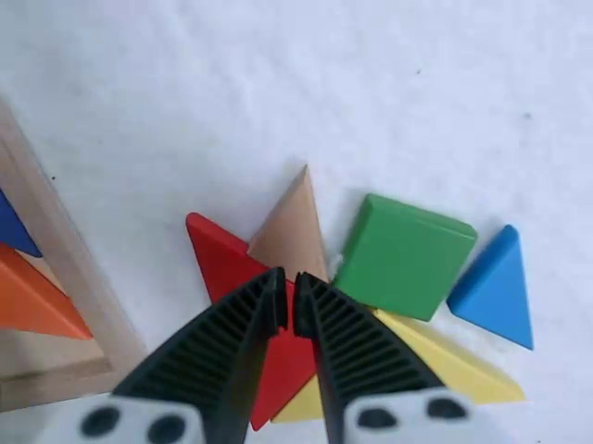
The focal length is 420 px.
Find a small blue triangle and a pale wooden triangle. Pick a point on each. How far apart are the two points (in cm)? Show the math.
Small blue triangle: pixel (495, 291), depth ≈ 13.6 cm
Pale wooden triangle: pixel (292, 227), depth ≈ 13.1 cm
Offset in the image plane ≈ 6.9 cm
Depth offset = 13.6 − 13.1 = 0.5 cm
Total distance = √(offset in the image plane² + depth offset²) = √(6.9² + 0.5²) = 6.9 cm
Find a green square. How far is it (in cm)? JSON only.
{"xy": [402, 253], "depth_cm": 13.0}
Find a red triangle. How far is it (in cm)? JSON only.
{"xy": [220, 263], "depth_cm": 13.9}
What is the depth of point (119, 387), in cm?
8.3
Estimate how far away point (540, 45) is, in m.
0.113
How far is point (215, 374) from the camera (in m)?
0.088
